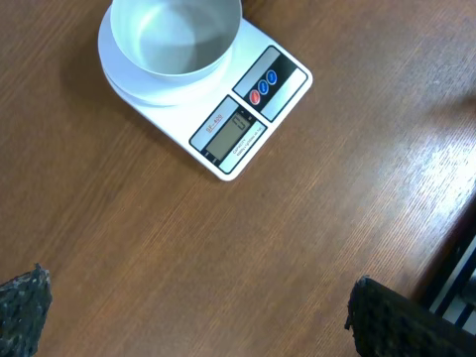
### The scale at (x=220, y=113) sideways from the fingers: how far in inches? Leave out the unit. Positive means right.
0.7

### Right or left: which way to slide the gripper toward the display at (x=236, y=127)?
right

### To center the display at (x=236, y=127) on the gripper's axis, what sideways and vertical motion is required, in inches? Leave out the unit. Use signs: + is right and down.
1.3, 1.1

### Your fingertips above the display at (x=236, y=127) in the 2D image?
no

